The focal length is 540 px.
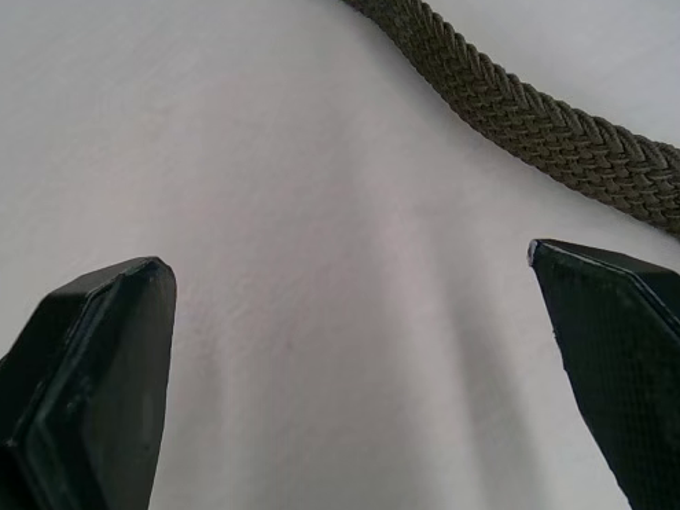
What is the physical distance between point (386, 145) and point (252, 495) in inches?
4.53

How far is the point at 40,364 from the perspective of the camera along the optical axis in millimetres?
59

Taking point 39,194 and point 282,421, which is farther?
point 39,194

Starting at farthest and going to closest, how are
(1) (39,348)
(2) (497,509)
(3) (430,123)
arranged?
1. (3) (430,123)
2. (2) (497,509)
3. (1) (39,348)

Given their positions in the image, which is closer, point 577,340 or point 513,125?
point 577,340

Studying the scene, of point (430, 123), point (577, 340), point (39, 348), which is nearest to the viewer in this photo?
point (39, 348)

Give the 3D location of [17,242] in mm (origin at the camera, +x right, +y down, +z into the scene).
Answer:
(-122, -5, 195)

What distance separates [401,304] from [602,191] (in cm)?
6.4

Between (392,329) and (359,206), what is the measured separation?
0.041 meters

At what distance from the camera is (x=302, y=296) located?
168 mm

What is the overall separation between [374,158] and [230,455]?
4.04 inches

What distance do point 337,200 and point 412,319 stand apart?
0.153 feet

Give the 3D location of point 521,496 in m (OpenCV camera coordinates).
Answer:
(0.045, 0.060, 0.138)

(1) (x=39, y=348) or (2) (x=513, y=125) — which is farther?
(2) (x=513, y=125)

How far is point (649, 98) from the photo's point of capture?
167 mm

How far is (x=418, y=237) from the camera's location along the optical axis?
168 millimetres

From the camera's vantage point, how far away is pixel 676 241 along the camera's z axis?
15.4 cm

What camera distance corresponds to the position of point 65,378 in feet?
0.190

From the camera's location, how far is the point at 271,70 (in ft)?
0.663

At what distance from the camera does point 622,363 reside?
0.076 metres

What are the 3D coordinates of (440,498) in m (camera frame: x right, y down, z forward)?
(0.026, 0.062, 0.141)

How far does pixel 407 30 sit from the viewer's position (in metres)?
0.178

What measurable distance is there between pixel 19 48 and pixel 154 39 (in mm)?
70
